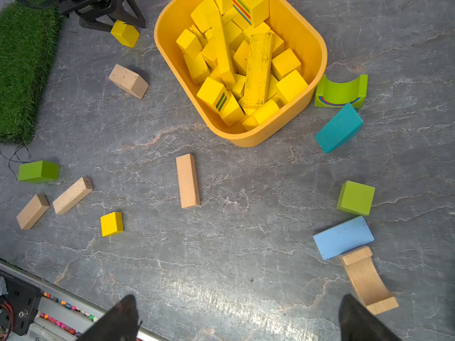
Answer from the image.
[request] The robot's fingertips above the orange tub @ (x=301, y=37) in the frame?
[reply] No.
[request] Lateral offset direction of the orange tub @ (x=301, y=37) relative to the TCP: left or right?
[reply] I'm going with right.
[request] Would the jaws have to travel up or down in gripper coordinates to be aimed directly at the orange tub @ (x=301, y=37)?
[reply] Shift up.
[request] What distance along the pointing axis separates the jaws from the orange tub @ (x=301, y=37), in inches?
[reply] 10.3 inches in the pointing direction.
